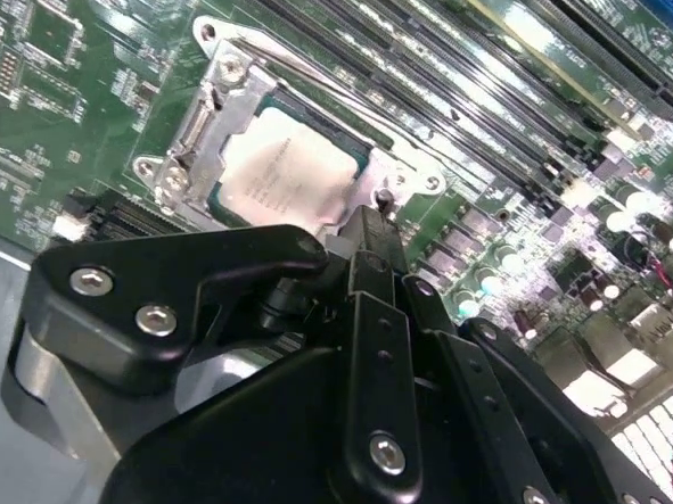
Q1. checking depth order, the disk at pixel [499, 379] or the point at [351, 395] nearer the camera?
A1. Not found

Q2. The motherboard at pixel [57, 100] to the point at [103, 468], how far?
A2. 15.0 centimetres

